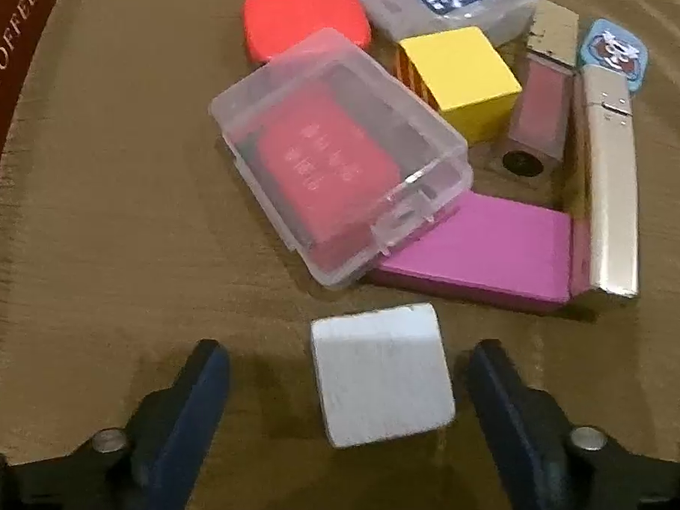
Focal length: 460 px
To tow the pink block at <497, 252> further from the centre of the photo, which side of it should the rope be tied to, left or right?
Right.
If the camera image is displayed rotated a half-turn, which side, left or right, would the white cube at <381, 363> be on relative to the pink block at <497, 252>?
Right.
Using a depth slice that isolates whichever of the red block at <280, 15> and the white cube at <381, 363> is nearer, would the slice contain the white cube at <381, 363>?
Yes.
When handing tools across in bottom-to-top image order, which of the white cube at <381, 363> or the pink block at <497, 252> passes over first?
The white cube.
